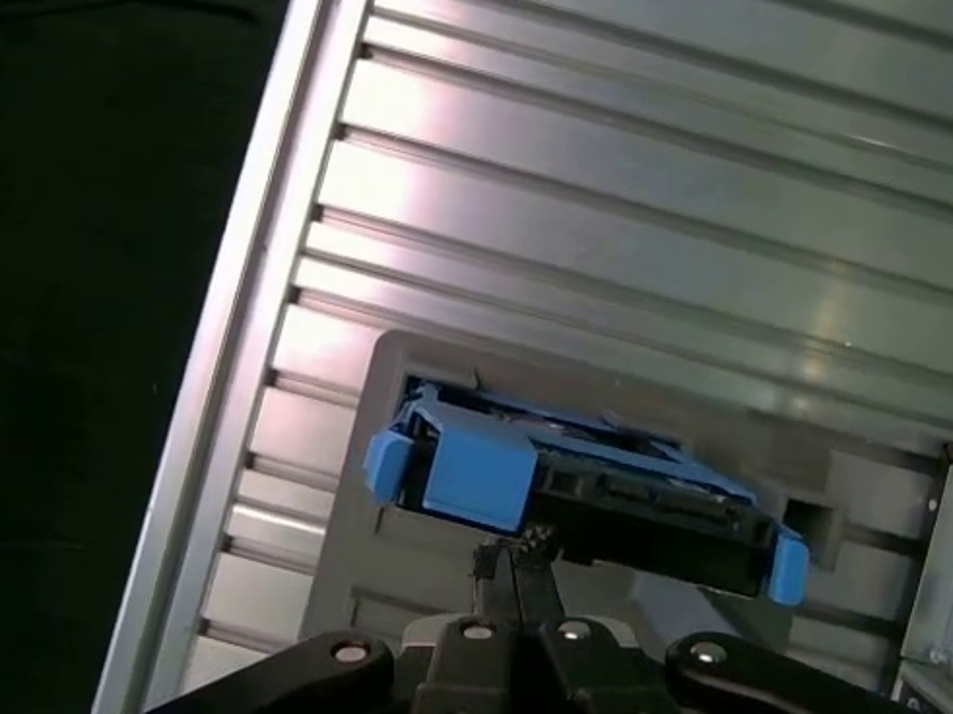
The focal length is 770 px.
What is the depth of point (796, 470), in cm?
35.3
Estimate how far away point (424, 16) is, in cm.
36.2
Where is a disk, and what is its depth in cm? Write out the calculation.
Position in the image: (618, 489)
Edge pixels: (373, 437), (805, 548)
Apparent size = √((805 − 373)² + (548 − 437)²) = 446 px
True size ≈ 11.4 cm
Distance = focal length × true size ÷ apparent size = 770 × 11.4 ÷ 446 = 19.7 cm
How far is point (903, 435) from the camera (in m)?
0.360
